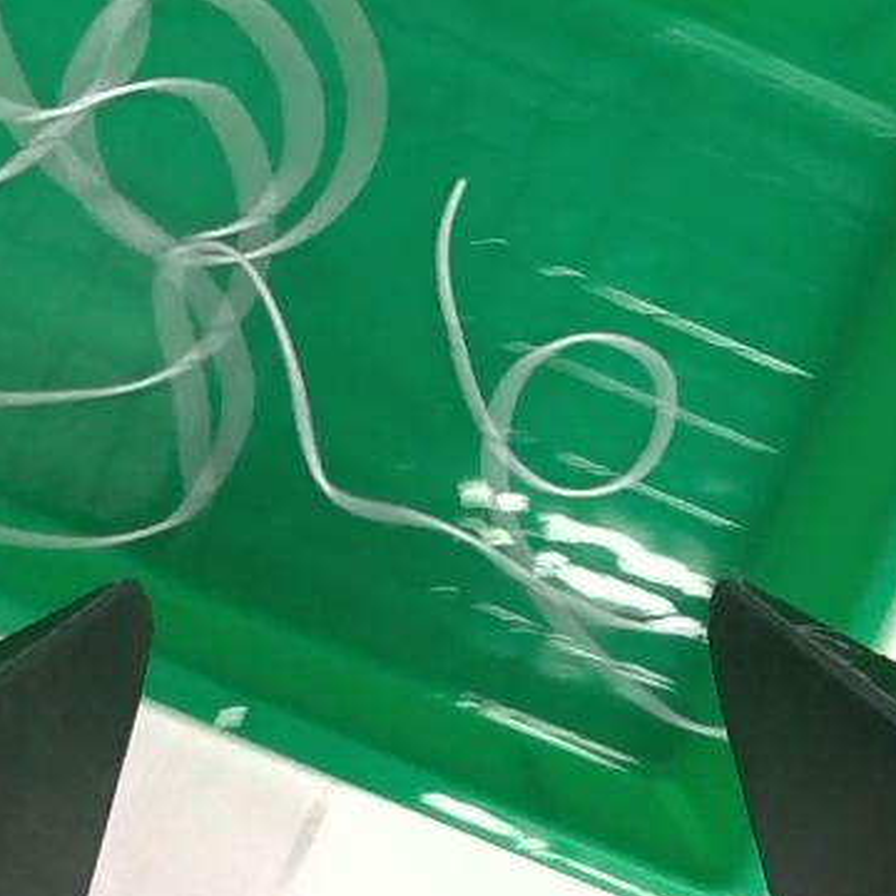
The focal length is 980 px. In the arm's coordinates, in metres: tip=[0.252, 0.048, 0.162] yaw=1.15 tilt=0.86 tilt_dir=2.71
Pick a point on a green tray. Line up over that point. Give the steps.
Green tray: pixel (765, 138)
Spot straight below the gripper: (429, 533)
Offset right in the image ≈ 0.100 m
Offset up in the image ≈ 0.118 m
Image right, in the arm's axes = (cos(yaw), sin(yaw)) = (cos(1.15), sin(1.15)) = (0.408, 0.913)
Image up, in the arm's axes = (-sin(yaw), cos(yaw)) = (-0.913, 0.408)
Move = offset right × image right + offset up × image up = 0.100 × (0.408, 0.913) + 0.118 × (-0.913, 0.408) = (-0.067, 0.139) m
Goal = tip + move = (0.252, 0.048) + (-0.067, 0.139) = (0.185, 0.187) m
Length of the move = √((-0.067)² + 0.139²) = 0.154 m
Already lined up (within 0.02 m)? 0.154 ≥ 0.02, so no
